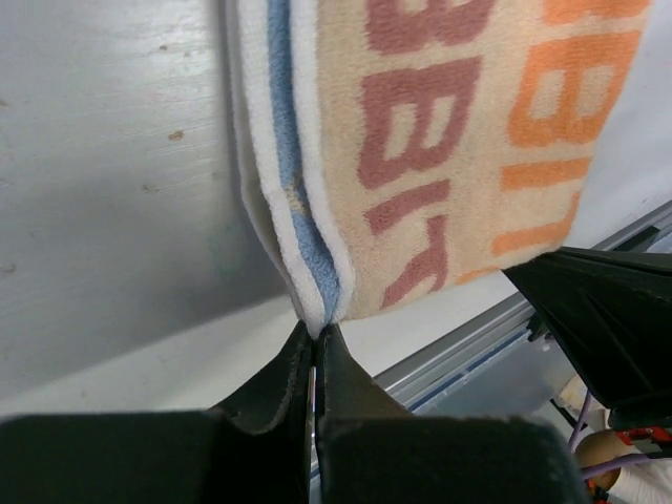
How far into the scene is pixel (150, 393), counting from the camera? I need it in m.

That's 0.150 m.

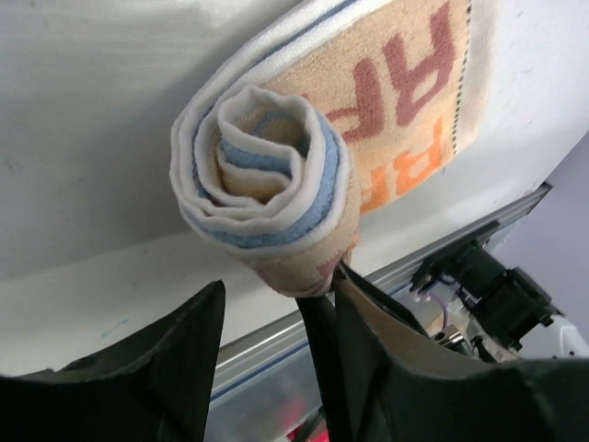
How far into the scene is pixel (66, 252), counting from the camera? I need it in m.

That's 0.131 m.

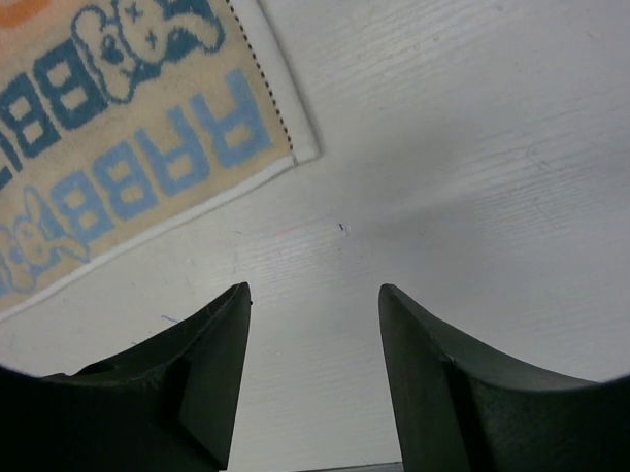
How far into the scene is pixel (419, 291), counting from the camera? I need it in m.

That's 0.220 m.

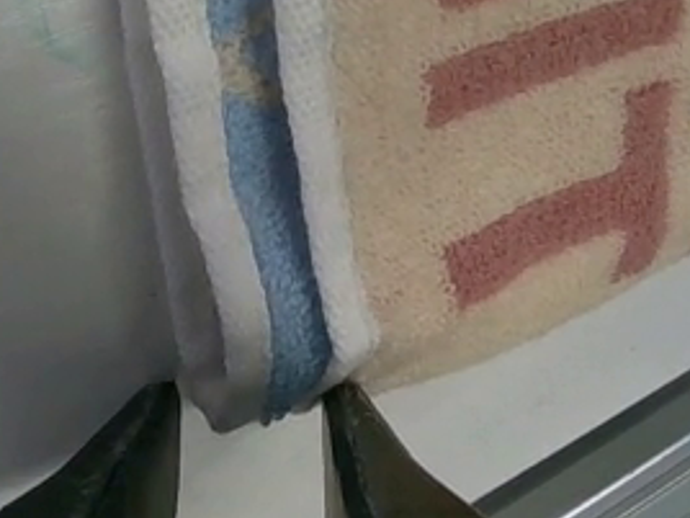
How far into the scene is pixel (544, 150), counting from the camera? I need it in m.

That's 0.136 m.

